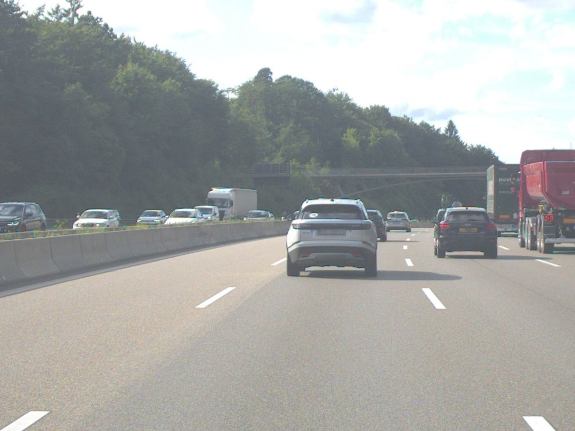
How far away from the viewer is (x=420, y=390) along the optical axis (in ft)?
44.0

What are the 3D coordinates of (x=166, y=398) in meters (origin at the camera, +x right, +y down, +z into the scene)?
(-0.95, 1.43, 12.81)

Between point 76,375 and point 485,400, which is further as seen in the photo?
point 76,375

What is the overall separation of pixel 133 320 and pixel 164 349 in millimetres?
4307

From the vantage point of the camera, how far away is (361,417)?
37.8ft

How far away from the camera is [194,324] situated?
66.5 feet

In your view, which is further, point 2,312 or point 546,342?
point 2,312

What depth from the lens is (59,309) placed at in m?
23.2

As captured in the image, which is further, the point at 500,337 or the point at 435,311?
the point at 435,311

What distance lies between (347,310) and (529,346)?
6186 millimetres

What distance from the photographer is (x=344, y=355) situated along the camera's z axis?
16.4 m

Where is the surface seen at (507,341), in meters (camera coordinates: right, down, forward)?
(2.44, 1.38, 18.00)

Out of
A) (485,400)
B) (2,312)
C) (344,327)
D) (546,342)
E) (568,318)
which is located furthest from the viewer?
(2,312)

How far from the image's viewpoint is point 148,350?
17.0m

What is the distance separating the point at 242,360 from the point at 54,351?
86.9 inches

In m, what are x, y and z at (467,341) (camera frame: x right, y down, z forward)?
(1.99, 1.39, 17.94)

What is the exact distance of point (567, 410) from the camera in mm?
12109

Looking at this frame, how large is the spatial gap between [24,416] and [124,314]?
10396 millimetres

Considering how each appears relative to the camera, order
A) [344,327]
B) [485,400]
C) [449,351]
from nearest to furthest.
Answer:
[485,400] < [449,351] < [344,327]

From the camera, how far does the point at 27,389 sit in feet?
44.1

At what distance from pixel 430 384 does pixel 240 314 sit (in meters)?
8.63

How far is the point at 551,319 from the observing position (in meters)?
21.3

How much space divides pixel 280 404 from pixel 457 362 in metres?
3.57
